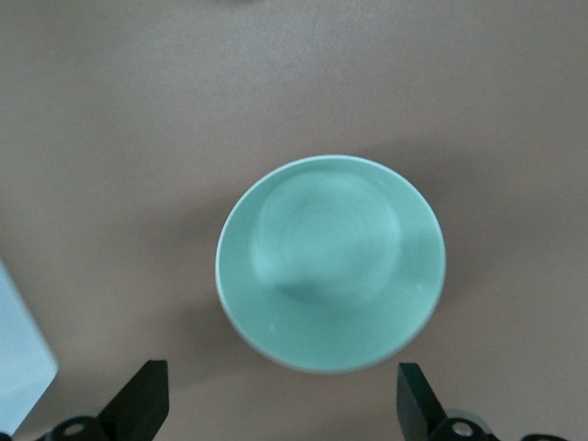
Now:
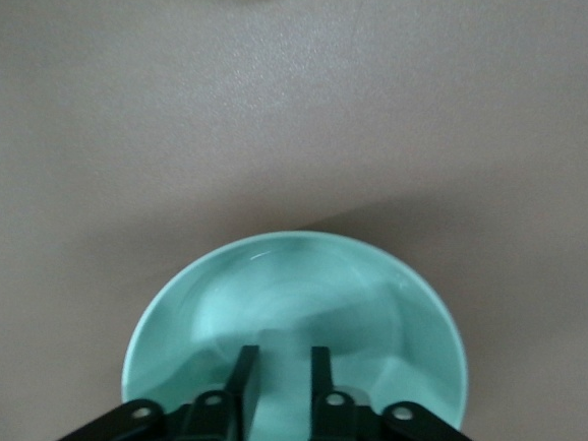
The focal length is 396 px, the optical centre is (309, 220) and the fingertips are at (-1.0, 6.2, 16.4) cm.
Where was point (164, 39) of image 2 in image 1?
[175, 31]
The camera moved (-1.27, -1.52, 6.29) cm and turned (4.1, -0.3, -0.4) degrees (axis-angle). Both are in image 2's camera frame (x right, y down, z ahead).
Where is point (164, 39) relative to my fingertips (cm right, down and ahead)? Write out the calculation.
In image 1: (175, 31)
Lens distortion: small
With the camera's turn undone = (175, 31) rotated by (-4.1, 0.3, 0.4) degrees = (183, 64)
Disparity in y = 64 - 39 = 25 px
Pixels from centre = 64 - 220 = -156 px
Depth = (focal length * move down - pixels from centre * move ahead) / disparity = (396 * (-1.52) - (-156) * 6.29) / 25 = (-601.92 - (-981.24)) / 25 = 379.32 / 25 = 15.2 cm
Right of the camera: about -5.6 cm
Down from the camera: about -7.1 cm
From the fingertips = (right, down, depth) - fingertips = (-5.6, -7.1, 15.2) - (-1.0, 6.2, 16.4) = (-4.6, -13.3, -1.2) cm
If I closed now, would that point be between the fingertips? no
